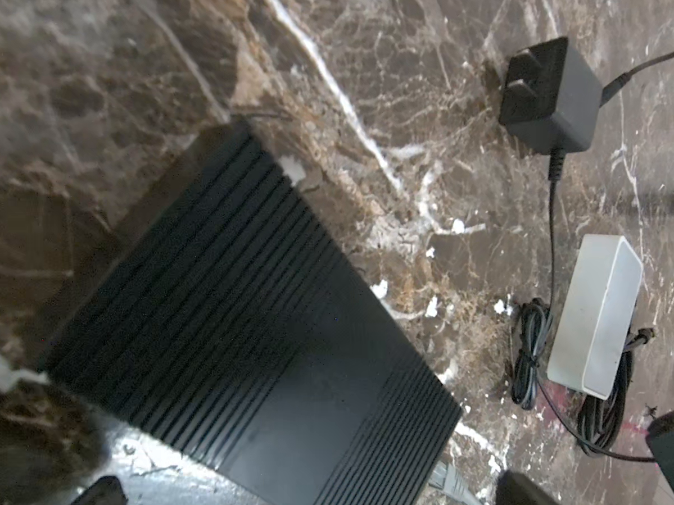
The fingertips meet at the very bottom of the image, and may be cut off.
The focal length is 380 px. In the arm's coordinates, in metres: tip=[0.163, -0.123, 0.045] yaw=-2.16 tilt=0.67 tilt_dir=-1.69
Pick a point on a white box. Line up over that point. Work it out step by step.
White box: at (607, 274)
Going straight down, the gripper lands at: (271, 464)
Gap right in the image ≈ 0.264 m
Gap up in the image ≈ 0.026 m
Image right, in the arm's axes = (cos(yaw), sin(yaw)) = (cos(-2.16), sin(-2.16)) = (-0.556, -0.831)
Image up, in the arm's axes = (-sin(yaw), cos(yaw)) = (0.831, -0.556)
Move = gap right · image right + gap up · image up = 0.264 · (-0.556, -0.831) + 0.026 · (0.831, -0.556) = (-0.125, -0.234) m
Target = tip + move = (0.163, -0.123) + (-0.125, -0.234) = (0.038, -0.357) m
Length of the move = √((-0.125)² + (-0.234)²) = 0.265 m
Lined up before moving (within 0.02 m)? 0.265 ≥ 0.02, so no
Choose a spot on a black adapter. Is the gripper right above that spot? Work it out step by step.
Black adapter: at (551, 98)
Going straight down, the gripper lands at: (271, 464)
Gap right in the image ≈ 0.149 m
Gap up in the image ≈ 0.113 m
Image right, in the arm's axes = (cos(yaw), sin(yaw)) = (cos(-2.16), sin(-2.16)) = (-0.556, -0.831)
Image up, in the arm's axes = (-sin(yaw), cos(yaw)) = (0.831, -0.556)
Move = gap right · image right + gap up · image up = 0.149 · (-0.556, -0.831) + 0.113 · (0.831, -0.556) = (0.011, -0.187) m
Target = tip + move = (0.163, -0.123) + (0.011, -0.187) = (0.174, -0.310) m
Length of the move = √(0.011² + (-0.187)²) = 0.187 m
Lined up (within 0.02 m)? 0.187 ≥ 0.02, so no
